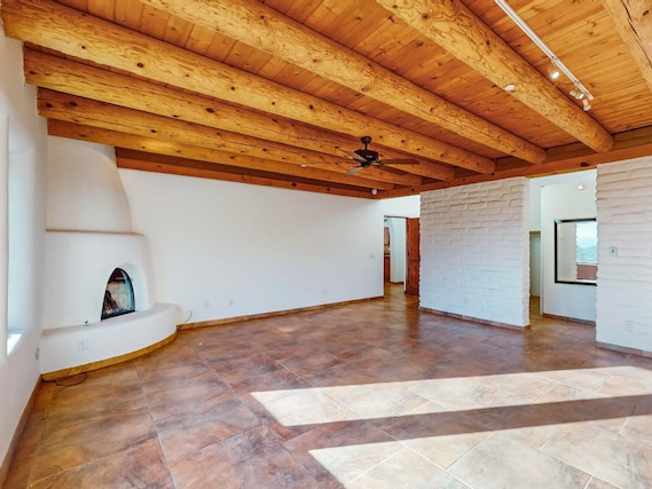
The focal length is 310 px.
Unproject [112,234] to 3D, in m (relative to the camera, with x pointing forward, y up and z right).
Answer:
(3.74, 0.12, -2.59)

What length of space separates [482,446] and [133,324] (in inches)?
145

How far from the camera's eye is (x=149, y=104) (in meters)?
2.83

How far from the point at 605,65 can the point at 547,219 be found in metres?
3.89

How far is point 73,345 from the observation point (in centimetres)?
319

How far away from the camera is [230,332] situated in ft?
15.8

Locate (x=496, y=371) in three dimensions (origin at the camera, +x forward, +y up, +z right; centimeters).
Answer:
(342, -136, 183)

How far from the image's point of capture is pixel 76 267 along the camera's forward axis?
3323 mm

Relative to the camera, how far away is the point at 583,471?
1.91 m

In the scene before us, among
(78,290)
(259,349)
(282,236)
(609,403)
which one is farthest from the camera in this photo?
(282,236)

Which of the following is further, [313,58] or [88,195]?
[88,195]

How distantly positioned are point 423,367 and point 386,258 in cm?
745

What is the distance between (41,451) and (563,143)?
6.44 m

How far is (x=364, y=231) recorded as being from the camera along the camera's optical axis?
24.8 feet

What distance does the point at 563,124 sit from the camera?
3202 millimetres

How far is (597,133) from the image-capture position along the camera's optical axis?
148 inches

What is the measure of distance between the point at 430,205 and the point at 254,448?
548cm

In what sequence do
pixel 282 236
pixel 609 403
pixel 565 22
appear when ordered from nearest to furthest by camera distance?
1. pixel 565 22
2. pixel 609 403
3. pixel 282 236

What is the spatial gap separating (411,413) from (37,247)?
3593 millimetres

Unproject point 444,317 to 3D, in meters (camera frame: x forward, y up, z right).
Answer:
(5.90, -1.37, 2.19)

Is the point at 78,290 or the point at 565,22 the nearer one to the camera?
the point at 565,22

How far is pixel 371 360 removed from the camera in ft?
12.1

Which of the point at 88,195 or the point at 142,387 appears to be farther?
the point at 88,195
